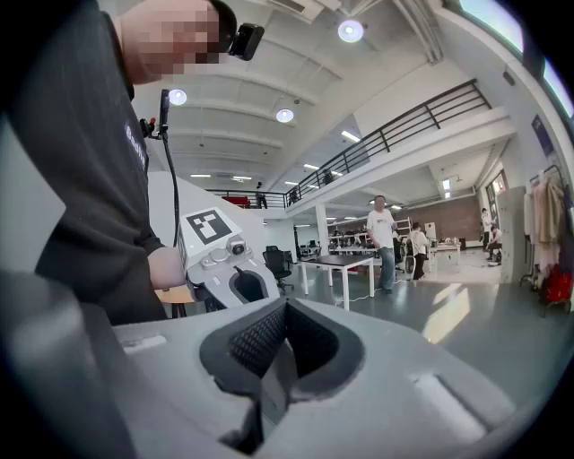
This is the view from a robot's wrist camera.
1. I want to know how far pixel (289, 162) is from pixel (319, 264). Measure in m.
5.14 m
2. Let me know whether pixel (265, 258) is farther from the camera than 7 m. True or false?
false
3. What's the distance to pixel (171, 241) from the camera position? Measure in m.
2.86 m
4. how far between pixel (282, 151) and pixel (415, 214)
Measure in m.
7.25 m
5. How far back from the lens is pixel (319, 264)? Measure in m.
2.13 m
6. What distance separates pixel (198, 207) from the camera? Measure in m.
3.44 m
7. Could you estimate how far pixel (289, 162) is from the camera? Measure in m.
5.81 m
